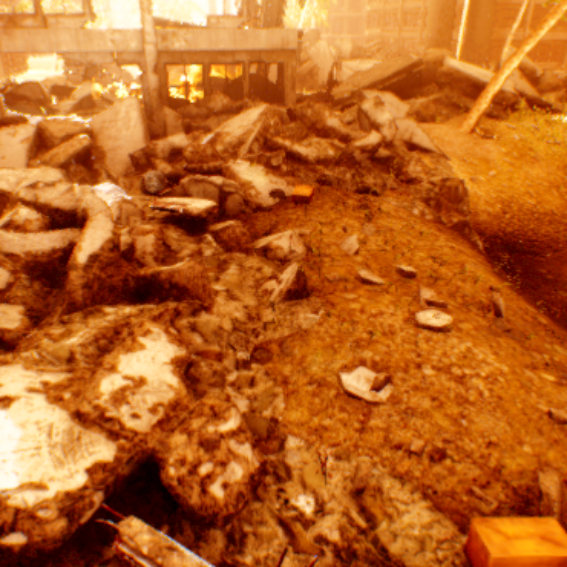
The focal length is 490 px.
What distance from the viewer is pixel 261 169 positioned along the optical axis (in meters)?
10.9

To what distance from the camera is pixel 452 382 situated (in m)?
5.73

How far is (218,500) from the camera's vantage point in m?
4.27

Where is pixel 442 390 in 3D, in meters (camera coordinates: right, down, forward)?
(1.81, 1.19, 5.63)

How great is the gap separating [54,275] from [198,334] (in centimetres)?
238

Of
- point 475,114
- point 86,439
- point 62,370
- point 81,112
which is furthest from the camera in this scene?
point 81,112

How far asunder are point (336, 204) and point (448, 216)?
3041 mm

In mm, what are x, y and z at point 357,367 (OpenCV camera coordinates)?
(898, 988, 5951)

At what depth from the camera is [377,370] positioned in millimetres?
5901

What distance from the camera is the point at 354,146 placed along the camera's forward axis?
11754 mm

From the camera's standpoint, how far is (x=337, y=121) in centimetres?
1277

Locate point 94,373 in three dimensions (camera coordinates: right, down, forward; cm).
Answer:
(-196, 92, 515)

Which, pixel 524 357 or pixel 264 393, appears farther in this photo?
pixel 524 357

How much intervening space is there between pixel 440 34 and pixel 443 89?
50.6ft

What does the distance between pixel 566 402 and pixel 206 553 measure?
14.2 ft

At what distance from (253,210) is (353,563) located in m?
7.12

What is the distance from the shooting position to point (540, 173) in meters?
15.8

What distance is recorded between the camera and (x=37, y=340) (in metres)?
5.55

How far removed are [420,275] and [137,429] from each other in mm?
5256

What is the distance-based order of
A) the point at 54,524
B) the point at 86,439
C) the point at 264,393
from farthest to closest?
the point at 264,393 → the point at 86,439 → the point at 54,524

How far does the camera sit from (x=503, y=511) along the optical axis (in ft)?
14.7

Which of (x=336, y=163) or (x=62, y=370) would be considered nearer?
(x=62, y=370)

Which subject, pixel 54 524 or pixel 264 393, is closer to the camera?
pixel 54 524
